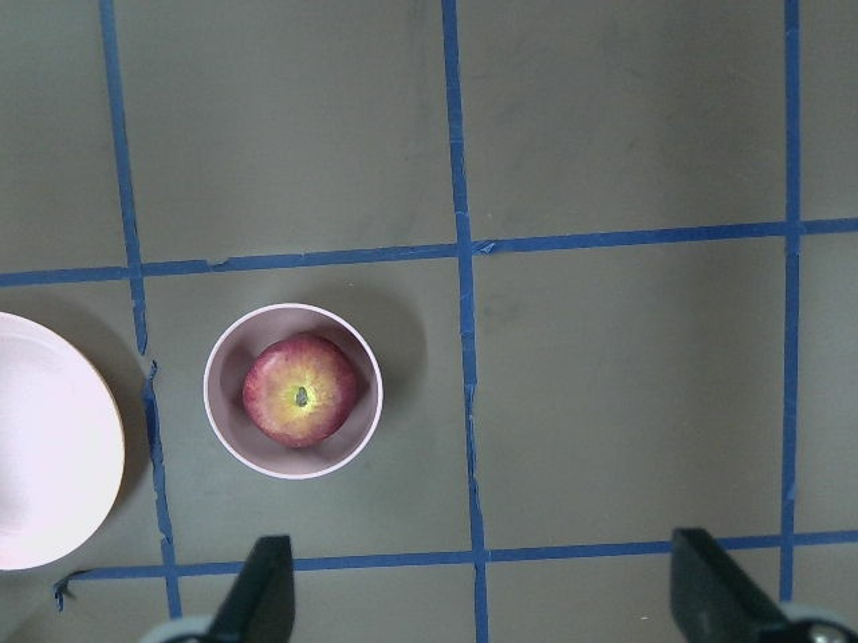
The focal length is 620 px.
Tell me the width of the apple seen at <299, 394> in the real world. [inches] That'd be about 3 inches.
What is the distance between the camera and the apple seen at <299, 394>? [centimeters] Approximately 40 centimeters.
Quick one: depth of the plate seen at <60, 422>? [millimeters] I'd estimate 470 millimeters.
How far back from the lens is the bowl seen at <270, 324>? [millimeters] Looks like 435 millimeters.
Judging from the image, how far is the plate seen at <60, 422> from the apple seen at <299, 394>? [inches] 8 inches or so.
